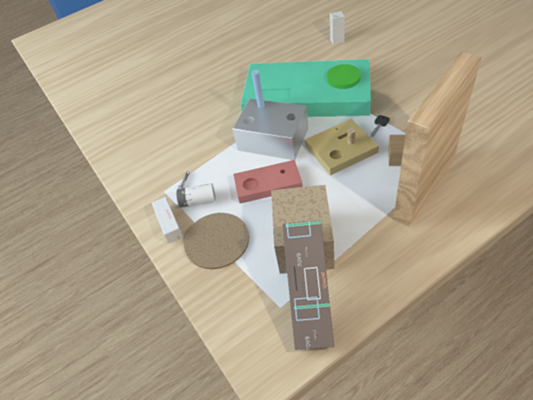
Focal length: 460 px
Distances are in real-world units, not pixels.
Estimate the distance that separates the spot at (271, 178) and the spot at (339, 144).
approximately 112 mm

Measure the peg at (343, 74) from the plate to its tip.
approximately 8 mm

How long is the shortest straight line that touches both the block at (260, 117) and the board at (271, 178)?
approximately 11 mm

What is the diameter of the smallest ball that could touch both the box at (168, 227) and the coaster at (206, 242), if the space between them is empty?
approximately 4 mm

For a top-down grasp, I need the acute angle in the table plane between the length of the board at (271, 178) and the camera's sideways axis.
approximately 11 degrees

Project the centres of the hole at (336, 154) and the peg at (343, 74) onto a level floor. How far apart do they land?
approximately 152 mm

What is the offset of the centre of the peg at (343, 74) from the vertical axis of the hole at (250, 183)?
approximately 242 mm

